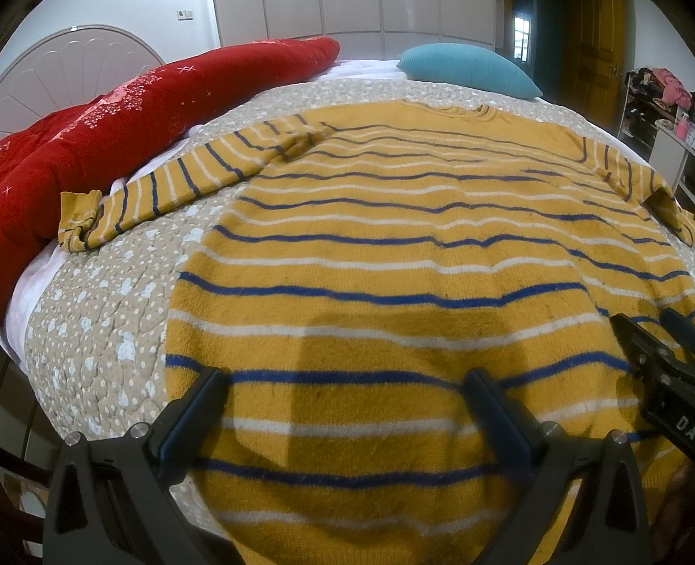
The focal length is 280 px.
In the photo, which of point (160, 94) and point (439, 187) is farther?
point (160, 94)

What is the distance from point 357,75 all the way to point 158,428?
101.4 centimetres

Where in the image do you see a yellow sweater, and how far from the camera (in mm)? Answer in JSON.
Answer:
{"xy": [417, 238], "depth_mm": 156}

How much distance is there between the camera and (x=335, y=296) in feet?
0.42

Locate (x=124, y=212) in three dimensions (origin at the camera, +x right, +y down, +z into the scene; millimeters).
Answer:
(-230, -74, 215)

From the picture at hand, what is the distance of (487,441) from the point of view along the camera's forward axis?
0.249 ft

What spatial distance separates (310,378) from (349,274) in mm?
56

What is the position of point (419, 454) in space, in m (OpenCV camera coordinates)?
(0.025, 0.059, 0.081)

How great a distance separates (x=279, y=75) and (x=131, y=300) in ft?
2.31

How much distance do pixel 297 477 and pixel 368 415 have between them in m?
0.04

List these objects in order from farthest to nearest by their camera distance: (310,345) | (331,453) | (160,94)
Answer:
1. (160,94)
2. (310,345)
3. (331,453)

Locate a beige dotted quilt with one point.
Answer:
[99, 301]

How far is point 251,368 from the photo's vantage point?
0.343 ft

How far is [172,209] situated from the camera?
21.5 cm

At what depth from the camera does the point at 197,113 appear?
40.1 centimetres

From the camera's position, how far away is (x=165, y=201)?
0.21m

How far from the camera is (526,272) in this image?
127 millimetres

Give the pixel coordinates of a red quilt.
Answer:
(76, 133)

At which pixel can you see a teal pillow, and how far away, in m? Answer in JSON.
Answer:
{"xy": [467, 69], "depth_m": 0.562}

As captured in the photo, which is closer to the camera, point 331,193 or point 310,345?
point 310,345

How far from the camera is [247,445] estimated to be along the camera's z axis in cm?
8.6
